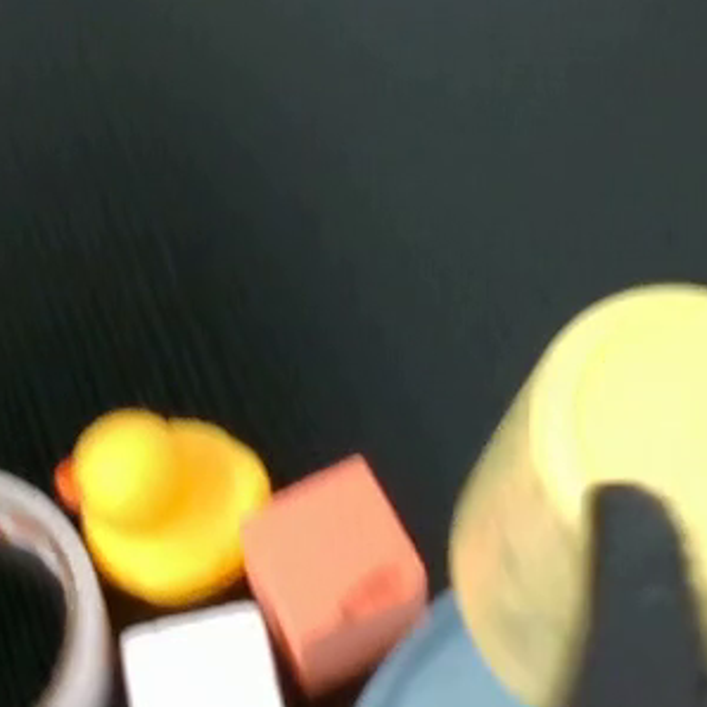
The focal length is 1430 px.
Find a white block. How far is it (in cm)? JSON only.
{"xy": [202, 682], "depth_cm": 36.9}
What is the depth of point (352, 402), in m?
0.451
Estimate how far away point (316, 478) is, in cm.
43.5
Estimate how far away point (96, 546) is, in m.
0.408
